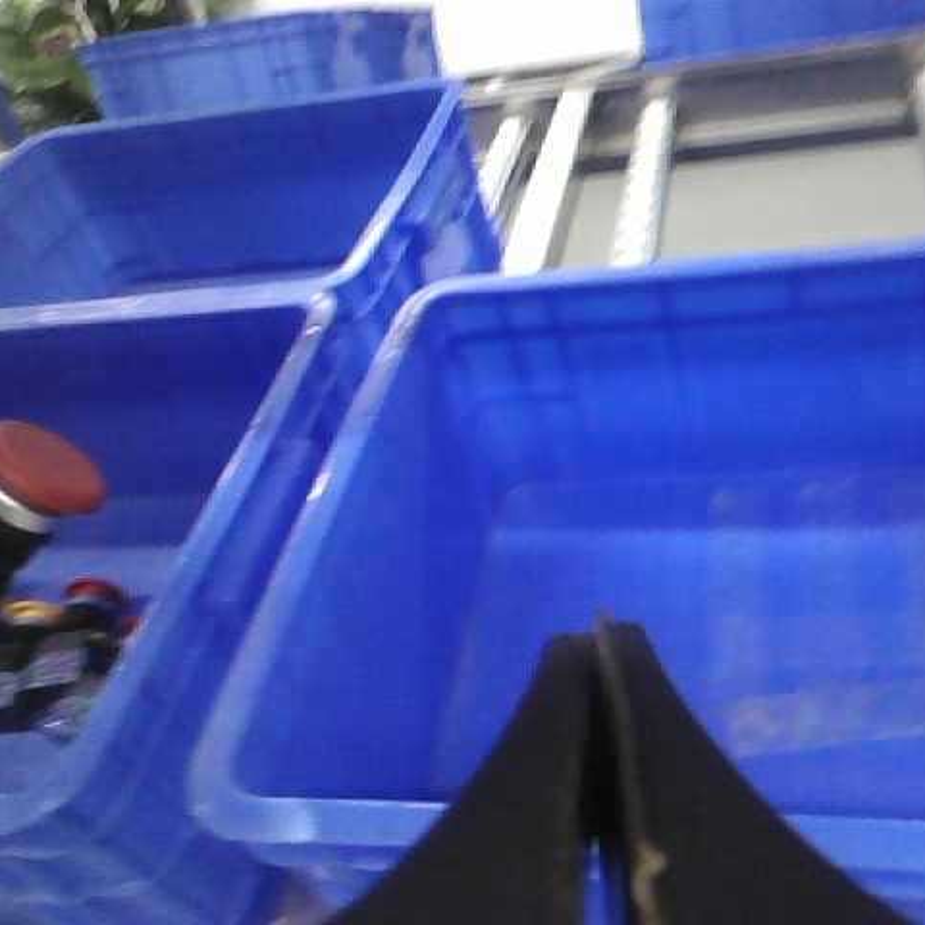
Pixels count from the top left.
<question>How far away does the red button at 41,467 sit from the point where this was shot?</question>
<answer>0.281 m.</answer>
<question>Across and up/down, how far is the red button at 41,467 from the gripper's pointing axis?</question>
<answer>Left 0.162 m, down 0.035 m.</answer>
